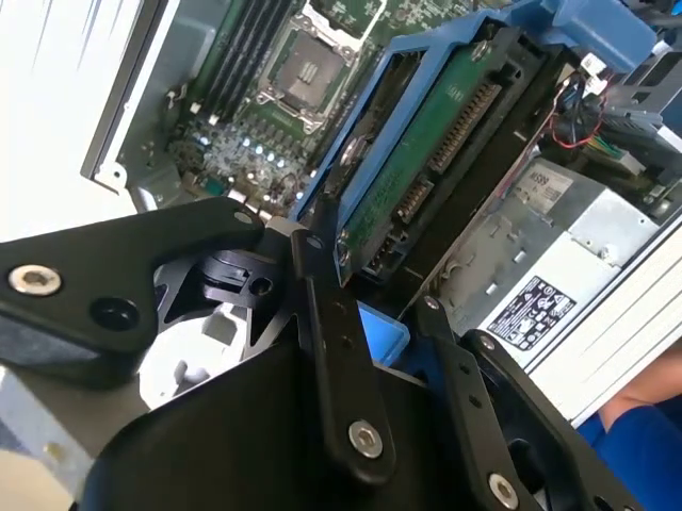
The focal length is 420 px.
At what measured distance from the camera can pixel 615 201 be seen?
13.02 inches

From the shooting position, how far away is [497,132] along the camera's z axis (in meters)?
0.119

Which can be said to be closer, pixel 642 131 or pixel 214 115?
pixel 642 131

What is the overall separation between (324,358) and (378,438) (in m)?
0.017

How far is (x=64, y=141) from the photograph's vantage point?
31.6 cm

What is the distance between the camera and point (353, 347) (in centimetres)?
8.5

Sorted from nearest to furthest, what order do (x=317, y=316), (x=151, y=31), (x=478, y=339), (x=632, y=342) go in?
1. (x=317, y=316)
2. (x=478, y=339)
3. (x=151, y=31)
4. (x=632, y=342)

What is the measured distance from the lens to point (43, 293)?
0.065 meters

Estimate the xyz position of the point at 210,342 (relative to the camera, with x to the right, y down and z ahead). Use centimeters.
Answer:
(-17.5, 12.1, 57.3)

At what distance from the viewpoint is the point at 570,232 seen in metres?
0.340

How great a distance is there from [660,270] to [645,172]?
10.32 inches

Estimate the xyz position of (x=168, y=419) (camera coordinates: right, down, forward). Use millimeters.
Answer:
(-25, 25, 63)

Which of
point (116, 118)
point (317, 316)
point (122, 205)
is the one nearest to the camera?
point (317, 316)

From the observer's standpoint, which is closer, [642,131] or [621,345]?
[642,131]

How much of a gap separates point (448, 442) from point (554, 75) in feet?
0.318

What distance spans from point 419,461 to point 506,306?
0.319m

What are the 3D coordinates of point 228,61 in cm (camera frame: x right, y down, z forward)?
(-11.2, -19.5, 42.5)

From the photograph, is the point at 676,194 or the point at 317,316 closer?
the point at 317,316

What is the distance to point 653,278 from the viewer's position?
56.5cm

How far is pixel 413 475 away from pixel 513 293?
320mm

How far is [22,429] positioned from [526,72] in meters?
0.136

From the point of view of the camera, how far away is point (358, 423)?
6.8 cm

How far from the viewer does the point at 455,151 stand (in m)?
0.122
